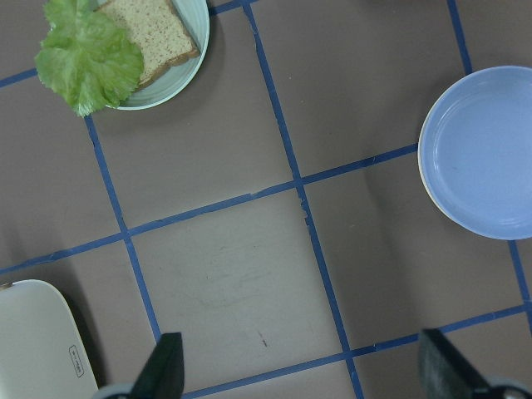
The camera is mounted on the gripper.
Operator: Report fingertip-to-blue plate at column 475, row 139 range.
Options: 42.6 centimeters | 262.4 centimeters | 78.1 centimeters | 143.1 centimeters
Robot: 42.6 centimeters
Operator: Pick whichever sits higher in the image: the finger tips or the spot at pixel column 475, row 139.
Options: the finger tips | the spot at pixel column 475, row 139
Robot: the spot at pixel column 475, row 139
